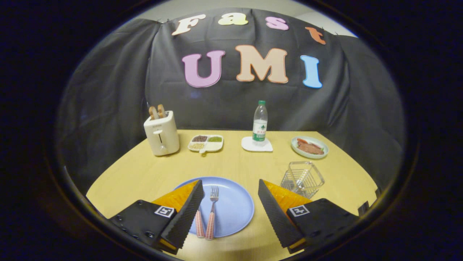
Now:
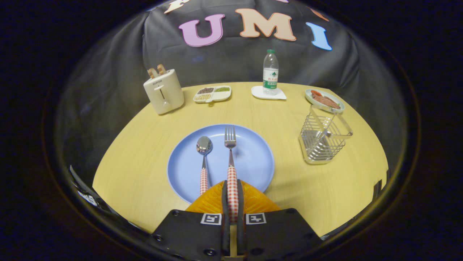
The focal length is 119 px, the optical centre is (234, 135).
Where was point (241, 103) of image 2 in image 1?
[231, 154]
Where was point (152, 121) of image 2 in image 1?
[149, 160]
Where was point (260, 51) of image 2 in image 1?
[253, 96]
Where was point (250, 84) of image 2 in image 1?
[241, 134]
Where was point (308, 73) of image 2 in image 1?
[297, 117]
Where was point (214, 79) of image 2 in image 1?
[209, 123]
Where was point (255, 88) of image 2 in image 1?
[245, 140]
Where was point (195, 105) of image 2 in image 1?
[189, 152]
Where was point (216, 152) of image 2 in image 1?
[206, 201]
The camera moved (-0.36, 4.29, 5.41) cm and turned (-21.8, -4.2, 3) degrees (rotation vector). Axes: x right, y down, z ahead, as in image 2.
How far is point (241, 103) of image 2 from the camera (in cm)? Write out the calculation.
In image 1: (231, 154)
Lens distortion: too large to triangulate
Depth by eye: about 42.5 cm
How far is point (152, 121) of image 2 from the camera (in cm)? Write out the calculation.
In image 1: (149, 160)
Lens distortion: too large to triangulate
Depth by eye: about 39.0 cm
